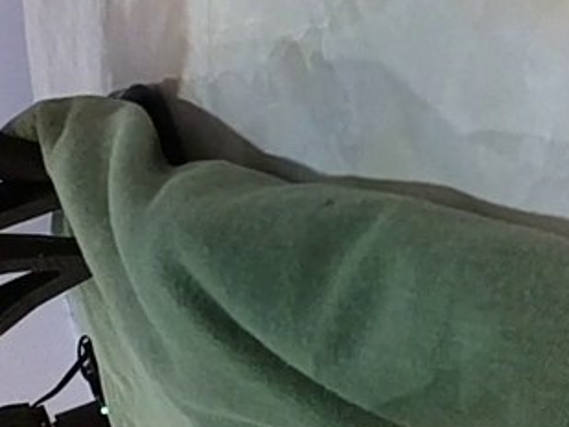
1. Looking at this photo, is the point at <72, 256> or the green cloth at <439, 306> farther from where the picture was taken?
The point at <72, 256>, it's more distant.
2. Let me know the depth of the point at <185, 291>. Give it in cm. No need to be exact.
About 13 centimeters.
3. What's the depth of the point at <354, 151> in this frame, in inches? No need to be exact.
That's 5 inches.
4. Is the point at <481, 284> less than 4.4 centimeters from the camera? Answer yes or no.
No
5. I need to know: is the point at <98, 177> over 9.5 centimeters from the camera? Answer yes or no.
Yes
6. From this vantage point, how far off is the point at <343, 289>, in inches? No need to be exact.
Approximately 4 inches.
